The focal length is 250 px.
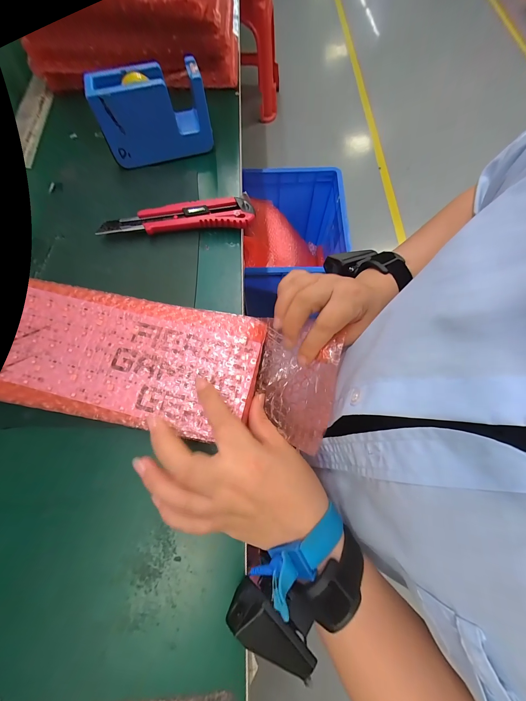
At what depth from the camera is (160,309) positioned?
254 millimetres

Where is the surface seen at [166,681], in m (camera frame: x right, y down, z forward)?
(-0.070, 0.243, 0.186)

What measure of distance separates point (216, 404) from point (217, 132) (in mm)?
420

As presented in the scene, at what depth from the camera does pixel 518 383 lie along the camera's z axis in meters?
0.12

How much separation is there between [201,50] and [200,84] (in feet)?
0.41

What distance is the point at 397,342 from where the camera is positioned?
0.17 metres

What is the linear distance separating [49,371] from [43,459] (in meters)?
0.08

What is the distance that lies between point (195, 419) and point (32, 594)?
0.19 metres

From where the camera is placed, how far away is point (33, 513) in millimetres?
226

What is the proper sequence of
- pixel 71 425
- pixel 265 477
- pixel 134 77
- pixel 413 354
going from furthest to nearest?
pixel 134 77 > pixel 71 425 > pixel 265 477 > pixel 413 354

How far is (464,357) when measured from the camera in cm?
14.0

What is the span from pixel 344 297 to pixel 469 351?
10.3 centimetres

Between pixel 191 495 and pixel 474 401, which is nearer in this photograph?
pixel 474 401

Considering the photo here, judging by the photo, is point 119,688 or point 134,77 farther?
point 134,77

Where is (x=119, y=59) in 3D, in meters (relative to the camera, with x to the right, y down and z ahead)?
(-0.198, -0.401, 0.350)

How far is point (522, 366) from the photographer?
125 millimetres

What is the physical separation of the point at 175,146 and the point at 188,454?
369mm

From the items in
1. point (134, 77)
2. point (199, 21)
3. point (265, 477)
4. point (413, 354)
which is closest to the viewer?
point (413, 354)

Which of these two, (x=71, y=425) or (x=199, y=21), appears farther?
(x=199, y=21)

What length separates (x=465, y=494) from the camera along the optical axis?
0.12m

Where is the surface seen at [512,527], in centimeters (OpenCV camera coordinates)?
(10.8, 7.6, 11.0)

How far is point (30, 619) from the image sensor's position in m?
0.20

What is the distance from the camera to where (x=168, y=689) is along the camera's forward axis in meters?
0.18
